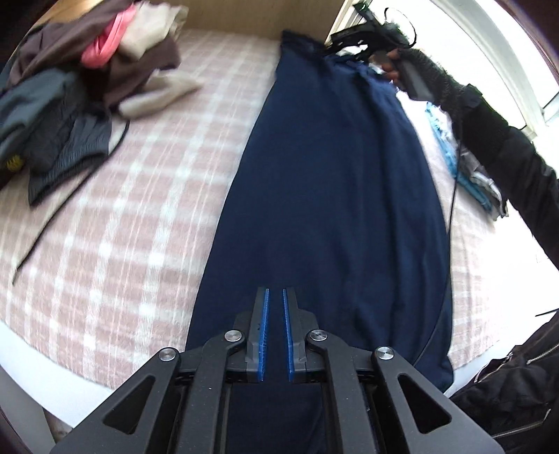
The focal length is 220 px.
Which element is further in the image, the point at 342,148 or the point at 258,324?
the point at 342,148

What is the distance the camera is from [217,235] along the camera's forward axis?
0.166 meters

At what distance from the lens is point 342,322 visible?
172mm

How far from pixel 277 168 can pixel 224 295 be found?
12.7 cm

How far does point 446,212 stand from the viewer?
0.282m

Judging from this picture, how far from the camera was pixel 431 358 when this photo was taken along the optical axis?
0.596 feet

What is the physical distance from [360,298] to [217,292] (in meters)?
0.126

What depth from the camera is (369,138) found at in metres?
0.263

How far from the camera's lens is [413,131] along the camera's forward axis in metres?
0.318

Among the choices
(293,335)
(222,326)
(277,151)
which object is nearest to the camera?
(293,335)

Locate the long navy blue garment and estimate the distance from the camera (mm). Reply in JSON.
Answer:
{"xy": [335, 195], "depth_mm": 209}

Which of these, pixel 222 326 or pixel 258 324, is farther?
pixel 222 326

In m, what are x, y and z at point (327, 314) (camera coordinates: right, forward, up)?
(0.043, 0.170, -0.067)

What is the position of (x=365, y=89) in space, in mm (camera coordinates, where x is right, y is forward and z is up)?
(171, 315, 277)

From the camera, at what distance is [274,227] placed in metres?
0.180

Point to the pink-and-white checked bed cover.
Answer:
[140,216]

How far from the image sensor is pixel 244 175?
0.191m

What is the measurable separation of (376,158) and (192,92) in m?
0.255

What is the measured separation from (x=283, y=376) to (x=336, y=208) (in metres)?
0.160
